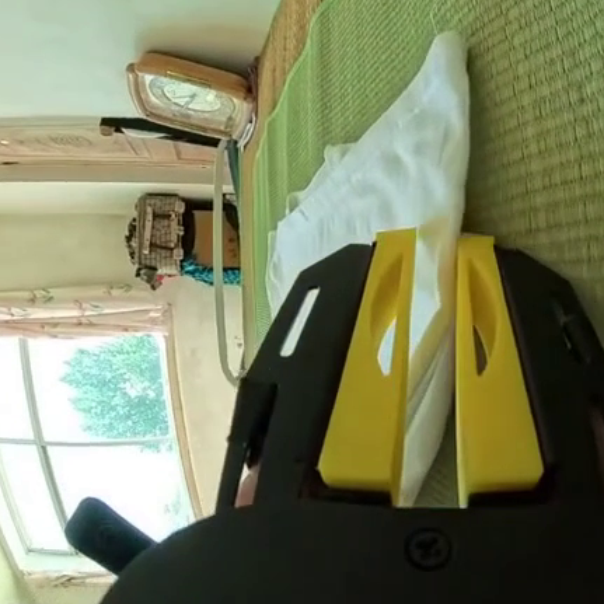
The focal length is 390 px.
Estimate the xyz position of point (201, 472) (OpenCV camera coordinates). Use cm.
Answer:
(-108.7, 169.3, 383.9)

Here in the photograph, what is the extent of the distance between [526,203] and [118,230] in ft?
12.126

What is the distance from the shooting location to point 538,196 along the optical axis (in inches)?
5.79

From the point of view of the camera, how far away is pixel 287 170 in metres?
0.647

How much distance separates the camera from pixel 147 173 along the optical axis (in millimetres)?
2400

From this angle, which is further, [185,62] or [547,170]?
[185,62]

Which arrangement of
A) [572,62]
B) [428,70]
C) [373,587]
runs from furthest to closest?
[428,70], [572,62], [373,587]

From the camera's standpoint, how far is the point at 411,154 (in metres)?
0.234

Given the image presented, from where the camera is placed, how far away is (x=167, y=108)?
1.220 meters

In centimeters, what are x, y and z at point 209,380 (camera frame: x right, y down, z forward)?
(-89.3, 73.3, 375.0)

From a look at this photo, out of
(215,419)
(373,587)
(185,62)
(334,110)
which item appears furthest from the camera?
(215,419)

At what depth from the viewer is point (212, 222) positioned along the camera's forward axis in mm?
2937

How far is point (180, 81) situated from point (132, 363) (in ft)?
10.298

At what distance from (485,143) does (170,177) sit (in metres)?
2.555

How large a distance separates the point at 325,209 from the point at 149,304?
3287 millimetres

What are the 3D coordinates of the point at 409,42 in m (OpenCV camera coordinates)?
(0.071, -0.197, 0.247)

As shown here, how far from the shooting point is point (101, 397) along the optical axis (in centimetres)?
363.6

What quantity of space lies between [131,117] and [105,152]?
0.781 meters

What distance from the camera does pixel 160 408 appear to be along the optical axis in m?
3.781

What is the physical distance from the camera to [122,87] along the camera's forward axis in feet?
3.854

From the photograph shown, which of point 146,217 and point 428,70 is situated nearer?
point 428,70

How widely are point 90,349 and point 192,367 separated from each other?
0.985m

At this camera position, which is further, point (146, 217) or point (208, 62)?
point (146, 217)
